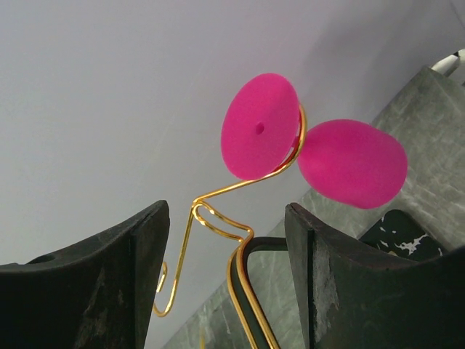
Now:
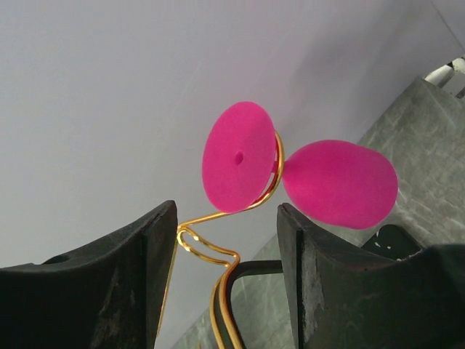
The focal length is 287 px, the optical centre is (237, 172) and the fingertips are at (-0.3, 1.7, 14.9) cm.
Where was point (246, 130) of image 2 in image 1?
[268, 102]
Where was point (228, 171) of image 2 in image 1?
[248, 142]
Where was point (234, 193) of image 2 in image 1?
[254, 161]
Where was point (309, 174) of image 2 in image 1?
[325, 151]
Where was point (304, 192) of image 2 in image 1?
[319, 169]
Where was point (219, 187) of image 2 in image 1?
[239, 156]
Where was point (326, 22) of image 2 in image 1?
[339, 7]
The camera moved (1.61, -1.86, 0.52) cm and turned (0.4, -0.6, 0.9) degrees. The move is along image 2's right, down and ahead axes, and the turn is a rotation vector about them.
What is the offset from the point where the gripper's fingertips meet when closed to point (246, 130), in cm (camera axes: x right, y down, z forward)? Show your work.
Same point in image 1: (268, 102)
Lens distortion: small
Without the rotation = (268, 102) rotated by (-0.4, 0.6, -0.9) degrees = (270, 104)
Disparity in y = 104 - 130 = -26 px
Pixels from centre = 104 - 172 = -68 px
Depth = (focal length · move down - pixels from centre · move ahead) / disparity = (287 · (-1.86) - (-68) · 0.52) / (-26) = (-533.82 - (-35.36)) / (-26) = -498.46 / (-26) = 19.2 cm
Right of the camera = (x - centre x) · depth / focal length = (246 - 237) · 19.2 / 287 = 0.6 cm
Down from the camera = (y - centre y) · depth / focal length = (130 - 172) · 19.2 / 287 = -2.8 cm
From the fingertips = (right, down, depth) - fingertips = (0.6, -2.8, 19.2) - (-0.3, 1.7, 14.9) = (0.9, -4.5, 4.3) cm
If I closed now, would that point be between the fingertips? no
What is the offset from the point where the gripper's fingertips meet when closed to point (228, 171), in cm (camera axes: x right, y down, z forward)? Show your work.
Same point in image 1: (248, 142)
Lens distortion: small
Without the rotation = (248, 142) rotated by (-0.4, 0.6, -0.9) degrees = (251, 144)
Disparity in y = 144 - 171 = -27 px
Pixels from centre = 144 - 172 = -28 px
Depth = (focal length · move down - pixels from centre · move ahead) / disparity = (287 · (-1.86) - (-28) · 0.52) / (-27) = (-533.82 - (-14.56)) / (-27) = -519.26 / (-27) = 19.2 cm
Right of the camera = (x - centre x) · depth / focal length = (228 - 237) · 19.2 / 287 = -0.6 cm
Down from the camera = (y - centre y) · depth / focal length = (171 - 172) · 19.2 / 287 = -0.1 cm
From the fingertips = (right, down, depth) - fingertips = (-0.6, -0.1, 19.2) - (-0.3, 1.7, 14.9) = (-0.3, -1.8, 4.3) cm
If I closed now, would that point be between the fingertips? no
